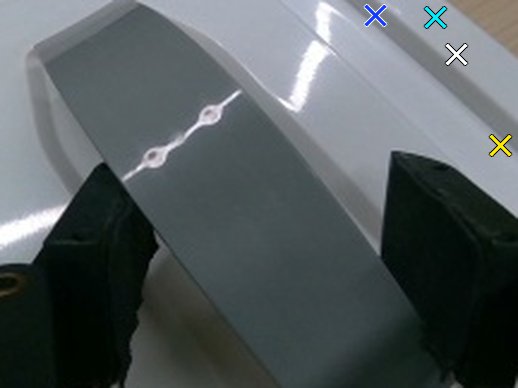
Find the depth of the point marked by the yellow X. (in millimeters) 263 millimeters
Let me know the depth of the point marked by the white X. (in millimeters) 269 millimeters
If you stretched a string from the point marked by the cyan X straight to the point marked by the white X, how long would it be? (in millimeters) 25 millimeters
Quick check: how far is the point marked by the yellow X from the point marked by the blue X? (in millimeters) 94 millimeters
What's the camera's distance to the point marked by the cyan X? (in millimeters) 278 millimeters
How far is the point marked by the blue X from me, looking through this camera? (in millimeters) 285 millimeters
